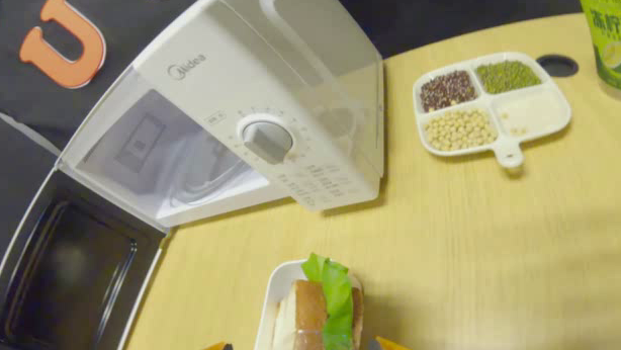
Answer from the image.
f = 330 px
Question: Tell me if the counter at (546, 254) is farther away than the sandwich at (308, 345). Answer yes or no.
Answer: Yes

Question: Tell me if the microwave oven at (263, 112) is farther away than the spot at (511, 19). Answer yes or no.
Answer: No

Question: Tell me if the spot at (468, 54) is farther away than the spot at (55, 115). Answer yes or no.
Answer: No

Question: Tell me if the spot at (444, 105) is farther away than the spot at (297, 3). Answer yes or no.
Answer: Yes

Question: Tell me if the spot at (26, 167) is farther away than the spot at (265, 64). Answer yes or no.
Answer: Yes

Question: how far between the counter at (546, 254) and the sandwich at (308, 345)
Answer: Approx. 19.8 centimeters

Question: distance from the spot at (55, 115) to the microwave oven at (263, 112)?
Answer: Approx. 99.5 centimeters

